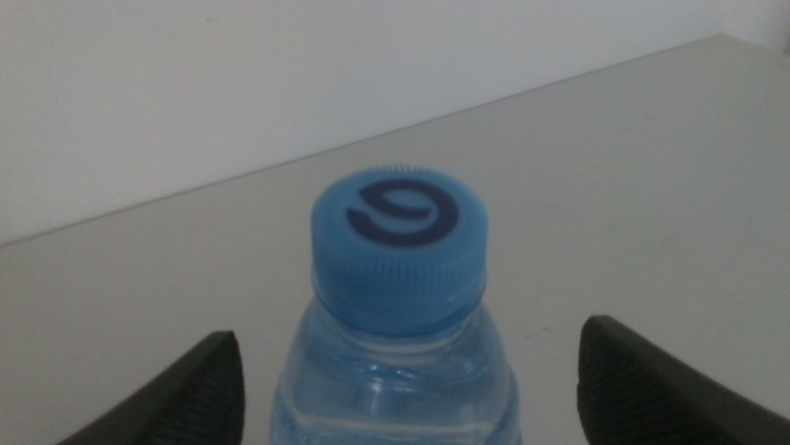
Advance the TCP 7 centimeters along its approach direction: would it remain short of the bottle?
yep
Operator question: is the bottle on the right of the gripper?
nope
